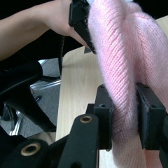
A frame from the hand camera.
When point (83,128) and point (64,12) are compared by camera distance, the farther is point (64,12).
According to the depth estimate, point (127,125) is 8.3 cm from the camera.
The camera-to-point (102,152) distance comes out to 26.9 cm.
